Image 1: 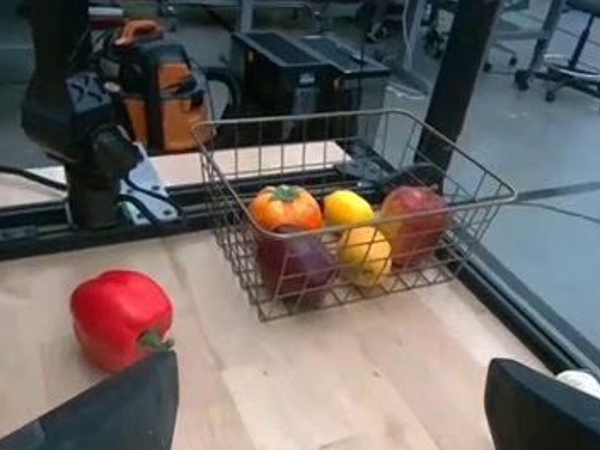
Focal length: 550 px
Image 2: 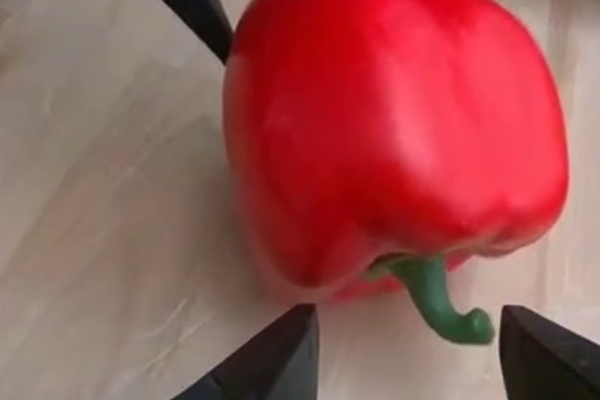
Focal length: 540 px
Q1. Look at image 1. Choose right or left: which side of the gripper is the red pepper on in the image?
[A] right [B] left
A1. [B]

